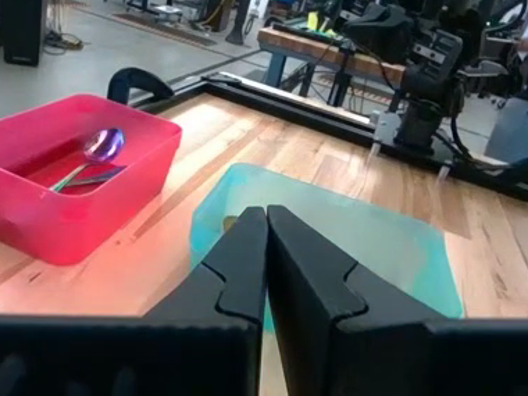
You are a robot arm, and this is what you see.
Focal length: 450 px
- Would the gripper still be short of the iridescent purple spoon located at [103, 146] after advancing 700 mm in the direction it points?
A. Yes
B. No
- B. No
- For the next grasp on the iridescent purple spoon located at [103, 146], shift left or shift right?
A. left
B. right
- A. left
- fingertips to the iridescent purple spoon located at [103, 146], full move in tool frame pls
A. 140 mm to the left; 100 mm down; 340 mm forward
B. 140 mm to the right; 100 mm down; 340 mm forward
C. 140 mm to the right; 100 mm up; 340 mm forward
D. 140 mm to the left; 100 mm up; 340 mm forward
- A. 140 mm to the left; 100 mm down; 340 mm forward
